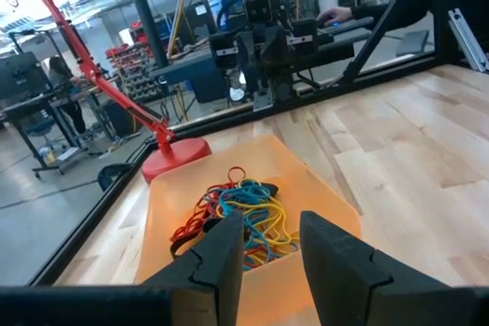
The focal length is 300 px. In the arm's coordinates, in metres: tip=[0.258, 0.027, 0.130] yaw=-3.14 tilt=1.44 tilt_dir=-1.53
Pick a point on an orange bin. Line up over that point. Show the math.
Orange bin: pixel (276, 298)
Going straight down, the gripper lands: below the picture
Gap right in the picture ≈ -0.022 m
Gap up in the picture ≈ 0.060 m
Picture right, in the arm's axes = (cos(yaw), sin(yaw)) = (cos(-3.14), sin(-3.14)) = (-1.000, -0.002)
Picture up, in the arm's axes = (-sin(yaw), cos(yaw)) = (0.002, -1.000)
Move = gap right * picture right + gap up * picture up = -0.022 * (-1.000, -0.002) + 0.060 * (0.002, -1.000) = (0.022, -0.060) m
Target = tip + move = (0.258, 0.027) + (0.022, -0.060) = (0.280, -0.033) m
Length of the move = sqrt(0.022^2 + (-0.060)^2) = 0.064 m
Already lined up (within 0.02 m)? 0.064 >= 0.02, so no
